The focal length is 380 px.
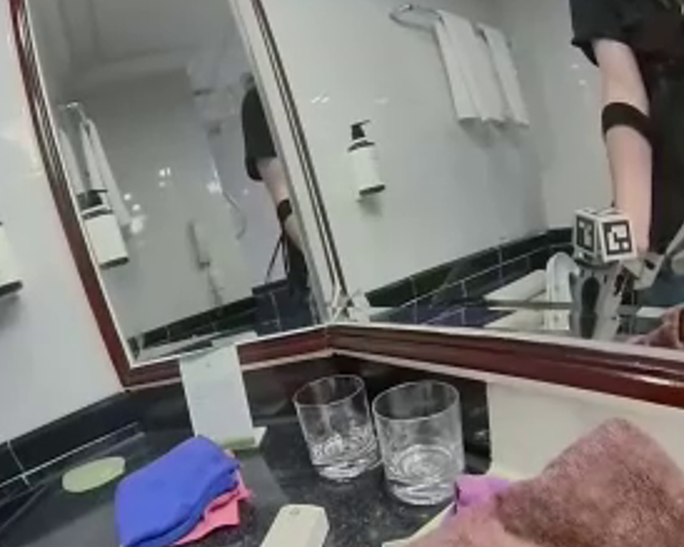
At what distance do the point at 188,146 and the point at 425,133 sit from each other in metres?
1.21

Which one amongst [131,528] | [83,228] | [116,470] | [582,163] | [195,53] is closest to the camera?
[131,528]

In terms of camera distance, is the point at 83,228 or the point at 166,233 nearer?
the point at 83,228

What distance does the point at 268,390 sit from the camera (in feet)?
1.73

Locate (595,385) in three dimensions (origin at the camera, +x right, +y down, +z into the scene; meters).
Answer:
(0.182, 0.068, 0.237)

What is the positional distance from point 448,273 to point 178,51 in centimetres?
166.7

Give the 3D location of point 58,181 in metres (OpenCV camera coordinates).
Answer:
(-0.456, -0.182, 0.544)

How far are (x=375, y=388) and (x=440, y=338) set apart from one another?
0.12 metres

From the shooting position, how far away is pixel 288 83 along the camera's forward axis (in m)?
0.86

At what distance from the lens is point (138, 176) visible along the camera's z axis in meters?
1.66

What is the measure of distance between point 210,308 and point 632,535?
73.17 inches

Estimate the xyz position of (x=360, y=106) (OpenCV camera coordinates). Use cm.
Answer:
(5.2, -42.7, 98.4)

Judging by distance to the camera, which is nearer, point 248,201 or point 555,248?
point 555,248

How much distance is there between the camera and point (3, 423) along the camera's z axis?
1.452 feet

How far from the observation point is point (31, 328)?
49.5cm

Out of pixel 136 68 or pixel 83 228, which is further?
pixel 136 68

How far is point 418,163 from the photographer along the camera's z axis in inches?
43.15

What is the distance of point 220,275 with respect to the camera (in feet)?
6.03

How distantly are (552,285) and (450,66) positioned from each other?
2.462 feet

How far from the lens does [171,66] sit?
1.75m

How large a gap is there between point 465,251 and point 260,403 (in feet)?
2.94

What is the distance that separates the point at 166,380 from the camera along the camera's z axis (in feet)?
1.82

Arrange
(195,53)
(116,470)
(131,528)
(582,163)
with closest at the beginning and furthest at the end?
(131,528) < (116,470) < (582,163) < (195,53)
